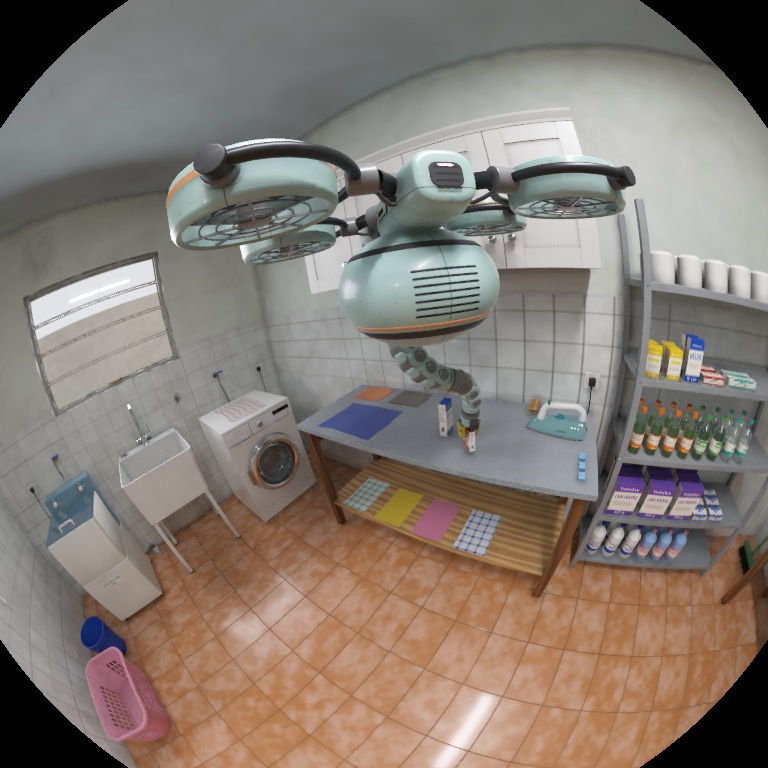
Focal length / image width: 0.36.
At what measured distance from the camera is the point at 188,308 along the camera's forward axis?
1807 mm

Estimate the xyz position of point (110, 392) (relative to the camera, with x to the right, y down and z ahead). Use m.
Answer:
(-1.994, 0.062, 1.325)

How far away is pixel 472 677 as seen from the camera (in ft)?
2.32

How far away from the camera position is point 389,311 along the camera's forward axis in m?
0.43

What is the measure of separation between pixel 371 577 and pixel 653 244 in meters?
2.26

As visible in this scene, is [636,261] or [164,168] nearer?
[636,261]

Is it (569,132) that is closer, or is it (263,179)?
(263,179)

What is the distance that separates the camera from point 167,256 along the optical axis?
5.135 ft

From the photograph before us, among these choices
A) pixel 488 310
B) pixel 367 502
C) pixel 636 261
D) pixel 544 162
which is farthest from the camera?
pixel 367 502

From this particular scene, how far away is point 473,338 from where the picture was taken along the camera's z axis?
139.2 cm

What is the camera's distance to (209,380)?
6.675ft

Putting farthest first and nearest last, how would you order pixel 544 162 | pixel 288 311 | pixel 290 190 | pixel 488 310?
1. pixel 288 311
2. pixel 488 310
3. pixel 544 162
4. pixel 290 190

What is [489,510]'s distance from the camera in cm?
144.3

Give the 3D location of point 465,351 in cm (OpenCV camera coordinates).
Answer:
(43.9, -17.5, 144.7)

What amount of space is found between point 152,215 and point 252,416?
1852mm

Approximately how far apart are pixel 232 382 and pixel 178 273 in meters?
1.07

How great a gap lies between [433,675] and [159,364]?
267.4cm

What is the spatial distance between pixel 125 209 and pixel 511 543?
3.42 meters

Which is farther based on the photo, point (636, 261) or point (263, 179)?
point (636, 261)

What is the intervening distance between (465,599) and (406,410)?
1129 millimetres

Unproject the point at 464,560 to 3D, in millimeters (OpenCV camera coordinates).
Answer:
(484, 1061, 1391)

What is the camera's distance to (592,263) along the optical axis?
68.1 centimetres

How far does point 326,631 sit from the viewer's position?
1050mm
